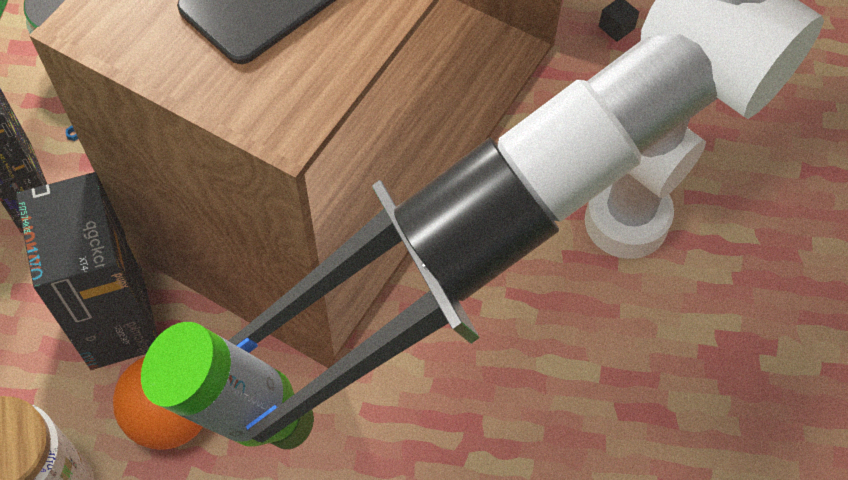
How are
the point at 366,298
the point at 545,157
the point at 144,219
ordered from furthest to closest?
the point at 366,298 > the point at 144,219 > the point at 545,157

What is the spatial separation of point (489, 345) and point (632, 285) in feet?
0.473

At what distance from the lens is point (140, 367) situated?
872 millimetres

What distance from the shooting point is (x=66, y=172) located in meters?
1.040

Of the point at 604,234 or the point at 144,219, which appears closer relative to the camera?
the point at 144,219

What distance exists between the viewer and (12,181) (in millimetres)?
942

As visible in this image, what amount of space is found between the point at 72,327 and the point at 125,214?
4.18 inches

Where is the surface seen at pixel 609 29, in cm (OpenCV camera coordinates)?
(19.1, -21.6, 111.9)

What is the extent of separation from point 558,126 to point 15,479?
47.9 centimetres

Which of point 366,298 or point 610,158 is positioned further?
point 366,298

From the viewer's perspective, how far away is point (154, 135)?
2.433 feet

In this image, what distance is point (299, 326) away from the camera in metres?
0.898

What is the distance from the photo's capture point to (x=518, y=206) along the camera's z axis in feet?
1.722

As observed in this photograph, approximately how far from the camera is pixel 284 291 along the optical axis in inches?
33.43

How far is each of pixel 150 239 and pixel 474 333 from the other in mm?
477

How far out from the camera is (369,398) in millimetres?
933

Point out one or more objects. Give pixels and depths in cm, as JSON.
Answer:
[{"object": "bottle", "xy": [217, 385], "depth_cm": 53.5}]

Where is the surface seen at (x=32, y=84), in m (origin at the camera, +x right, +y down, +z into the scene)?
(-0.392, -0.156, 1.090)
